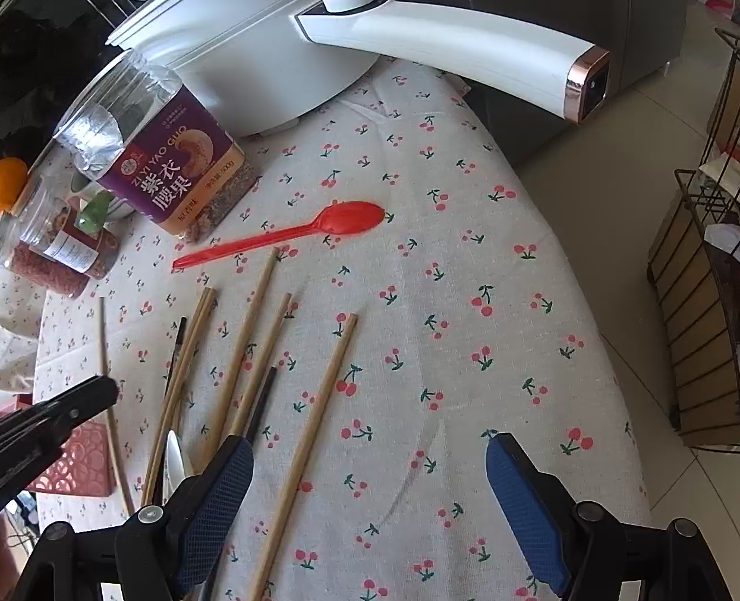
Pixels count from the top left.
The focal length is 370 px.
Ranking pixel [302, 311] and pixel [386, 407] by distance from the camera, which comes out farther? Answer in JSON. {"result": "pixel [302, 311]"}
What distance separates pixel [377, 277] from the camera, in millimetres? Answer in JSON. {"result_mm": 221}
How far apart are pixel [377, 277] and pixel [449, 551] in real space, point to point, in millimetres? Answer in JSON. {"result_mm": 159}
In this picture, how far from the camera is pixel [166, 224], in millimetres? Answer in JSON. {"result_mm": 256}
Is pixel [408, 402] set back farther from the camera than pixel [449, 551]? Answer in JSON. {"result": true}
